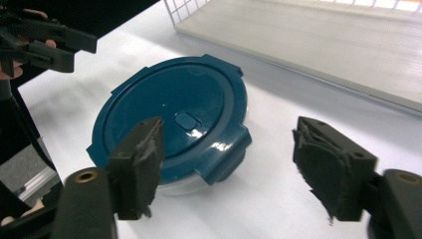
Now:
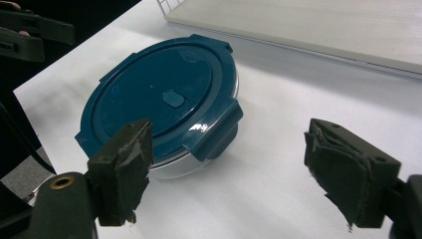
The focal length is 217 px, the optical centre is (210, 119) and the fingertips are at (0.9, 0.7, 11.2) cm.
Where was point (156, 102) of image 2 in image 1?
[169, 122]
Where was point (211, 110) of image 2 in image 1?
[222, 135]
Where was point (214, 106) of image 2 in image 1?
[225, 131]
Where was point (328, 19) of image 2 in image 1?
[335, 47]
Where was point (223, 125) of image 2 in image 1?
[233, 152]
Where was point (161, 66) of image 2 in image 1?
[174, 84]
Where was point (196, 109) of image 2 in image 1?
[208, 133]
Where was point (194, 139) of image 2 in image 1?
[205, 164]
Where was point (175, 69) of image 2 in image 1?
[188, 89]
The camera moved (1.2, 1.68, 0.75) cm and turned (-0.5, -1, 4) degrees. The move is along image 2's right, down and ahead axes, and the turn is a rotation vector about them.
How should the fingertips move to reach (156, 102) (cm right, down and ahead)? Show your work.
In image 1: (169, 122)
Lens distortion: small
Corrected for the turn = (169, 122) rotated by (0.5, 1, -4) degrees = (173, 123)
Disparity in y = 123 − 102 = 21 px
Pixels from centre = 123 − 119 = 4 px
Depth = (focal length × move down − pixels from centre × move ahead) / disparity = (217 × 1.68 − 4 × 0.75) / 21 = (364.56 − 3) / 21 = 361.56 / 21 = 17.2 cm
Right of the camera = (x − centre x) × depth / focal length = (156 − 210) × 17.2 / 217 = -4.3 cm
Down from the camera = (y − centre y) × depth / focal length = (102 − 119) × 17.2 / 217 = -1.3 cm
From the fingertips = (right, down, depth) − fingertips = (-4.3, -1.3, 17.2) − (0.9, 0.7, 11.2) = (-5.2, -2.0, 6.0) cm
Would the fingertips close on that exact spot? no
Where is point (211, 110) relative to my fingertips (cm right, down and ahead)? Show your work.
In image 1: (222, 135)
Lens distortion: small
Corrected for the turn = (222, 135) rotated by (0.5, 1, -4) degrees = (227, 132)
Disparity in y = 132 − 110 = 22 px
Pixels from centre = 132 − 119 = 13 px
Depth = (focal length × move down − pixels from centre × move ahead) / disparity = (217 × 1.68 − 13 × 0.75) / 22 = (364.56 − 9.75) / 22 = 354.81 / 22 = 16.1 cm
Right of the camera = (x − centre x) × depth / focal length = (211 − 210) × 16.1 / 217 = 0.1 cm
Down from the camera = (y − centre y) × depth / focal length = (110 − 119) × 16.1 / 217 = -0.7 cm
From the fingertips = (right, down, depth) − fingertips = (0.1, -0.7, 16.1) − (0.9, 0.7, 11.2) = (-0.8, -1.4, 4.9) cm
Would the fingertips close on that exact spot? no
